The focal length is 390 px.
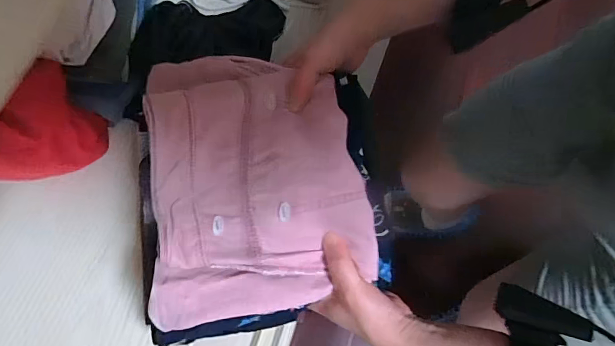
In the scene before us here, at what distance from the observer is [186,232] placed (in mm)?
349

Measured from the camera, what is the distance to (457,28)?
1.267 feet

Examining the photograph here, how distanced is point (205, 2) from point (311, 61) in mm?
277

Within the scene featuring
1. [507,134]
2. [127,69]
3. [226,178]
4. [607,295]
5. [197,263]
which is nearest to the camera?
[197,263]

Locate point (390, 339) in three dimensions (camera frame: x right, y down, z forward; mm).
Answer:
(73, 147, 343)

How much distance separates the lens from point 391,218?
105.4cm

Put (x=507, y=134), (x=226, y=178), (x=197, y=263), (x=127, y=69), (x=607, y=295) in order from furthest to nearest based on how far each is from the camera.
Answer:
(x=507, y=134), (x=127, y=69), (x=607, y=295), (x=226, y=178), (x=197, y=263)

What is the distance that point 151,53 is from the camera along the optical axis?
20.33 inches

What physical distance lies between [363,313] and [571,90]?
0.416 metres

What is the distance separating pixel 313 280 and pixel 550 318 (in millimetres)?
203

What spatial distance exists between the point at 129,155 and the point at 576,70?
1.968 ft

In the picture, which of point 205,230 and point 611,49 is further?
point 611,49

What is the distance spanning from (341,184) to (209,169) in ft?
0.419

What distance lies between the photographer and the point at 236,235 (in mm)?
356

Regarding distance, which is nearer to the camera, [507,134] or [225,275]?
[225,275]

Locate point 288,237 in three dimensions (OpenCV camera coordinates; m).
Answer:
(-0.018, 0.060, 0.359)

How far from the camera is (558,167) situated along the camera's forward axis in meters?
0.531

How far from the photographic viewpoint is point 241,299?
0.341 m

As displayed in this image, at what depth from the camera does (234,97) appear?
40.0cm

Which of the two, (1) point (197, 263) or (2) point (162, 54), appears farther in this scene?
(2) point (162, 54)

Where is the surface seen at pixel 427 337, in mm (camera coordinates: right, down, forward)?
(106, 146, 345)

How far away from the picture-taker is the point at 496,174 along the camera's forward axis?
57.0 centimetres

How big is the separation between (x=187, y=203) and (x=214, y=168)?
0.138 ft
